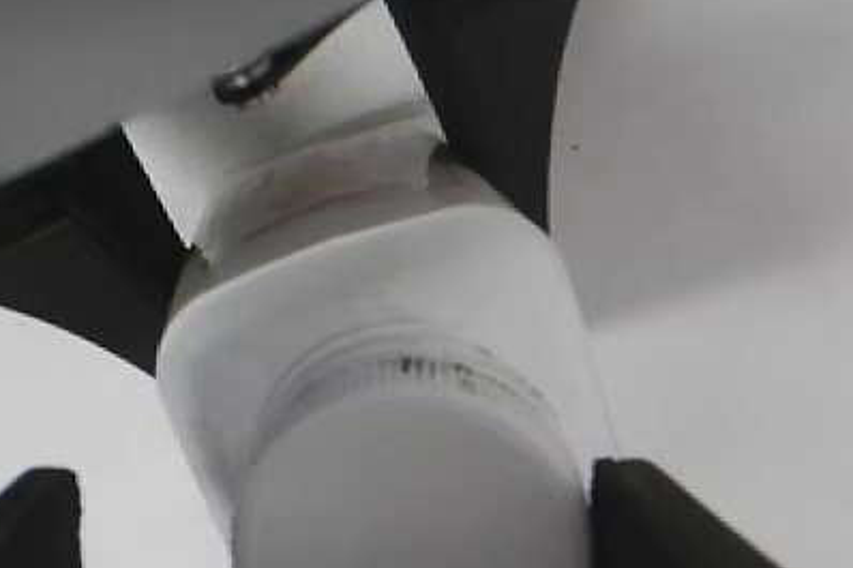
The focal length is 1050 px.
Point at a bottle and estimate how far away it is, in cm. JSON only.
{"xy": [378, 382], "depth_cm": 11.4}
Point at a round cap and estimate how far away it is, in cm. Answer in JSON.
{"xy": [412, 556], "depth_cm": 11.6}
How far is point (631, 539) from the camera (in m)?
0.105
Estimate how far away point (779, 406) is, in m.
0.244
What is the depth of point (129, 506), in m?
0.251
